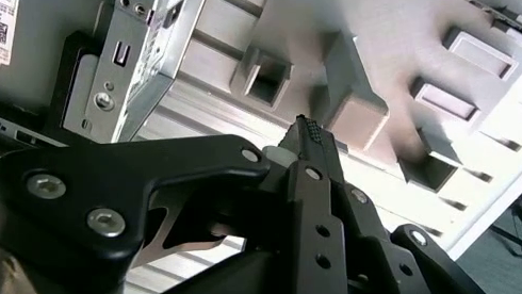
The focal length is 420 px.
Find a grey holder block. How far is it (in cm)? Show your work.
Location: (460, 43)
Edge pixels: (447, 36), (513, 72)
Size in pixels = sqrt((513 - 447)^2 + (72 - 36)^2) = 75 px
Real size: about 6.2 cm
Distance from the camera = focal length * real size / size in pixels = 420 * 6.2 / 75 = 34.7 cm
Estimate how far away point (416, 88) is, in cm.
35.8
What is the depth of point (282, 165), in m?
0.131
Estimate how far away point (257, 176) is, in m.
0.113
